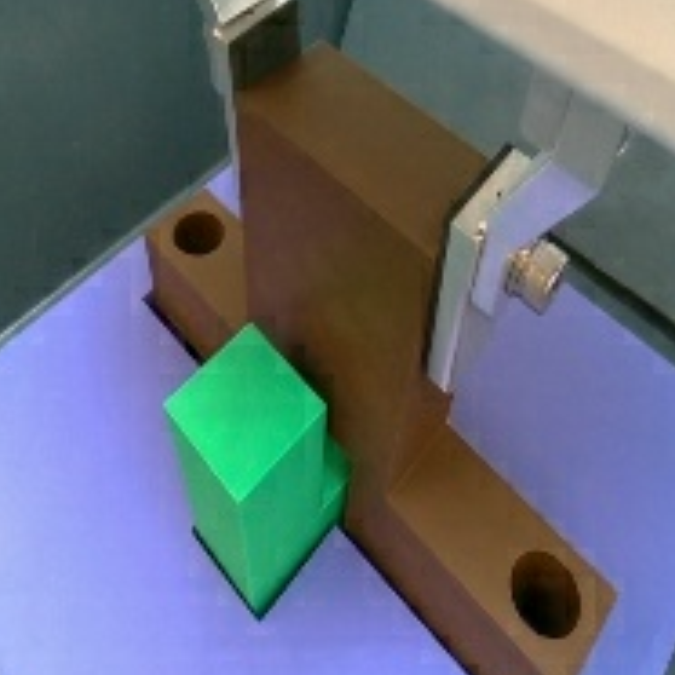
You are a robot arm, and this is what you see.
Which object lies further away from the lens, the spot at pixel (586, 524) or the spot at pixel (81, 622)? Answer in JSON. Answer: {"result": "spot at pixel (586, 524)"}
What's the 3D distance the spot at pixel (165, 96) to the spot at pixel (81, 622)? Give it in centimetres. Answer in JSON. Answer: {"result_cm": 22.8}
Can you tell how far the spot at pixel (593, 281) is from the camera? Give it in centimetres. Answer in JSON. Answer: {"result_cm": 32.5}
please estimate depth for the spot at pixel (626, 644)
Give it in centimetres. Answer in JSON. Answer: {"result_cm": 17.4}
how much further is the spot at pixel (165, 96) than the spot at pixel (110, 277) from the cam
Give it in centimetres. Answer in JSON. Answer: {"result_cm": 8.5}
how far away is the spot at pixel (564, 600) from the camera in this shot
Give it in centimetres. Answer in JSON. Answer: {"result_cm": 16.2}
